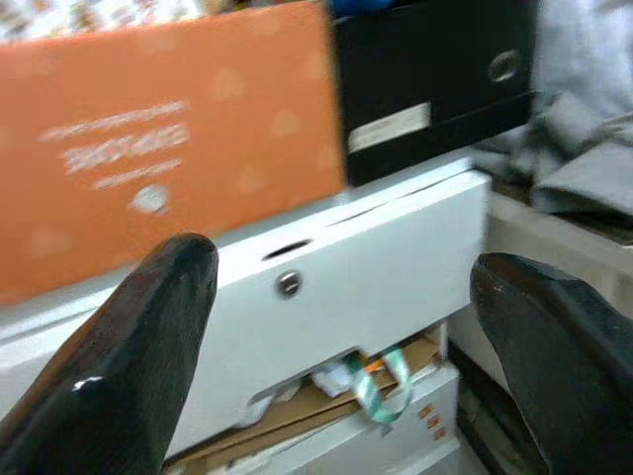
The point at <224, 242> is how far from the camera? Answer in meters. It's roughly 0.31 metres from the lens.
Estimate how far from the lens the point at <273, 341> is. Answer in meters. Estimated at 0.35 metres.
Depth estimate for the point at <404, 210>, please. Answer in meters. 0.35 metres, roughly.
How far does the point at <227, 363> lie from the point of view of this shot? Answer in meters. The camera is 0.33 metres from the point at <227, 363>.
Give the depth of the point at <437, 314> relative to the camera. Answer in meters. That's 0.43 metres.
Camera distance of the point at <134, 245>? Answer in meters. The depth is 0.27 metres.
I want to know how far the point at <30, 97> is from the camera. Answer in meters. The point at <30, 97> sits about 0.21 metres away.
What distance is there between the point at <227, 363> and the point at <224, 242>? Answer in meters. ~0.10 metres
